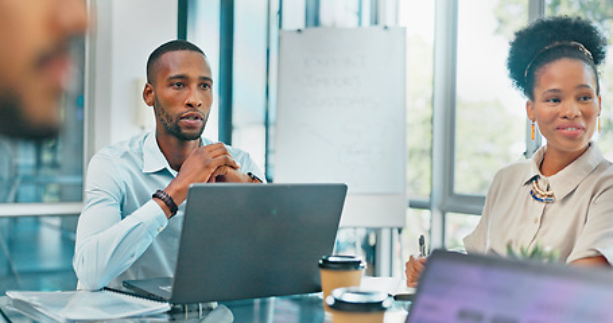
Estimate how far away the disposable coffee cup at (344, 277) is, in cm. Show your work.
Edges: (327, 255), (327, 309)
True size across the line of sight ~ 10.4 cm
Size in the image = 309 - 255 = 54 px
Focal length ~ 680 px
Depth = focal length * true size / size in the image = 680 * 10.4 / 54 = 131.0 cm
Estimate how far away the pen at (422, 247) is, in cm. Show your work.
Edges: (421, 234), (422, 257)
True size across the line of sight ~ 5.3 cm
Size in the image = sqrt((422 - 421)**2 + (257 - 234)**2) = 23 px
Depth = focal length * true size / size in the image = 680 * 5.3 / 23 = 156.7 cm
